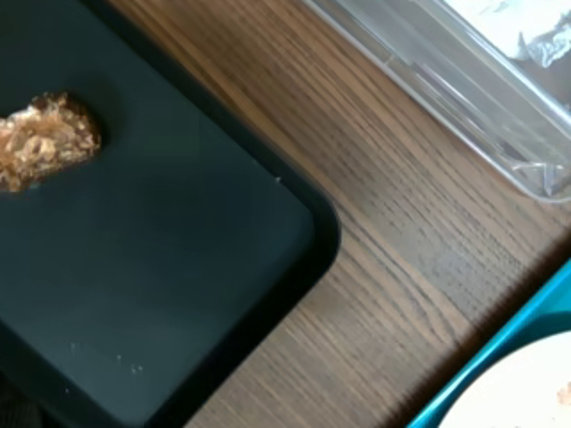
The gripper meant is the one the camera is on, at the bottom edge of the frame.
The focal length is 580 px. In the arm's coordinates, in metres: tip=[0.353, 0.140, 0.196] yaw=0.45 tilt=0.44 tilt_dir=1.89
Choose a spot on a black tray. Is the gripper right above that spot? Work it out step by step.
Black tray: pixel (95, 288)
Spot straight below the gripper: (289, 268)
Offset right in the image: about -0.099 m
Offset up in the image: about -0.010 m
Image right, in the arm's axes = (cos(yaw), sin(yaw)) = (cos(0.45), sin(0.45)) = (0.900, 0.435)
Image up, in the arm's axes = (-sin(yaw), cos(yaw)) = (-0.435, 0.900)
Move = offset right * image right + offset up * image up = -0.099 * (0.900, 0.435) + (-0.010) * (-0.435, 0.900) = (-0.085, -0.052) m
New position = tip + move = (0.353, 0.140) + (-0.085, -0.052) = (0.268, 0.088) m
Length of the move = sqrt((-0.085)^2 + (-0.052)^2) = 0.100 m
Lined up (within 0.02 m)? 0.100 >= 0.02, so no
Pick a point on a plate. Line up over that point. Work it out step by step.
Plate: pixel (514, 421)
Spot straight below the gripper: (289, 268)
Offset right in the image: about 0.116 m
Offset up in the image: about -0.078 m
Image right, in the arm's axes = (cos(yaw), sin(yaw)) = (cos(0.45), sin(0.45)) = (0.900, 0.435)
Image up, in the arm's axes = (-sin(yaw), cos(yaw)) = (-0.435, 0.900)
Move = offset right * image right + offset up * image up = 0.116 * (0.900, 0.435) + (-0.078) * (-0.435, 0.900) = (0.138, -0.020) m
New position = tip + move = (0.353, 0.140) + (0.138, -0.020) = (0.491, 0.120) m
Length of the move = sqrt(0.138^2 + (-0.020)^2) = 0.139 m
Already lined up (within 0.02 m)? 0.139 >= 0.02, so no
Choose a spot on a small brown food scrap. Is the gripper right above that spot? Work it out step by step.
Small brown food scrap: pixel (20, 148)
Spot straight below the gripper: (289, 268)
Offset right in the image: about -0.125 m
Offset up in the image: about 0.058 m
Image right, in the arm's axes = (cos(yaw), sin(yaw)) = (cos(0.45), sin(0.45)) = (0.900, 0.435)
Image up, in the arm's axes = (-sin(yaw), cos(yaw)) = (-0.435, 0.900)
Move = offset right * image right + offset up * image up = -0.125 * (0.900, 0.435) + 0.058 * (-0.435, 0.900) = (-0.138, -0.002) m
New position = tip + move = (0.353, 0.140) + (-0.138, -0.002) = (0.215, 0.138) m
Length of the move = sqrt((-0.138)^2 + (-0.002)^2) = 0.138 m
Lined up (within 0.02 m)? 0.138 >= 0.02, so no
